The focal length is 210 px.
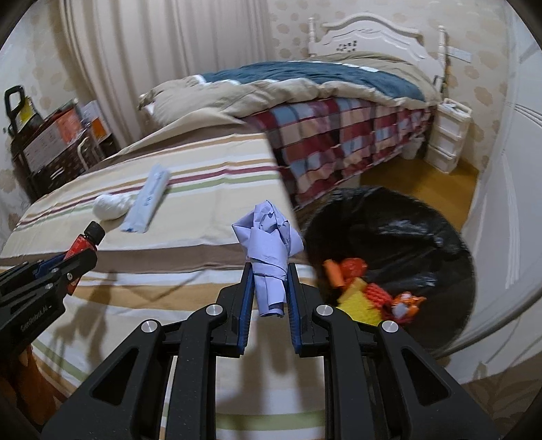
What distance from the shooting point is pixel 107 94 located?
46.53 inches

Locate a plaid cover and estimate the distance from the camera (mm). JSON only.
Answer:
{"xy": [338, 140], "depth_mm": 698}

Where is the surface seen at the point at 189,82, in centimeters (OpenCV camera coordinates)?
(-44.4, -74.9, 92.1)

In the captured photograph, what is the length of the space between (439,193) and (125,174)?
5.402 ft

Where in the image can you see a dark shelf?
(56,146)

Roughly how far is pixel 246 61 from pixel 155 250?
2.411 meters

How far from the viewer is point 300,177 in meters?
0.668

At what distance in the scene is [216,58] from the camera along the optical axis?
5.398 feet

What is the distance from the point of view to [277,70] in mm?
1058

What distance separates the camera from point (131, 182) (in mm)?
291

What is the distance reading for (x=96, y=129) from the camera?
45.90 inches

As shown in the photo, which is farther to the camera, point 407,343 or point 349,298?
point 349,298

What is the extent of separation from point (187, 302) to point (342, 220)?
10.29 inches

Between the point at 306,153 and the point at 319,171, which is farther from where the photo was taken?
the point at 319,171

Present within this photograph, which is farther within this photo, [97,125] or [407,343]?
[97,125]

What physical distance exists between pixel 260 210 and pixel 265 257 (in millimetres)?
34

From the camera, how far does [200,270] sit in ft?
0.549

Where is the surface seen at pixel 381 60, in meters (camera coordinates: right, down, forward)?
(0.920, -1.325, 1.226)

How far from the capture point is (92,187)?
0.308 m
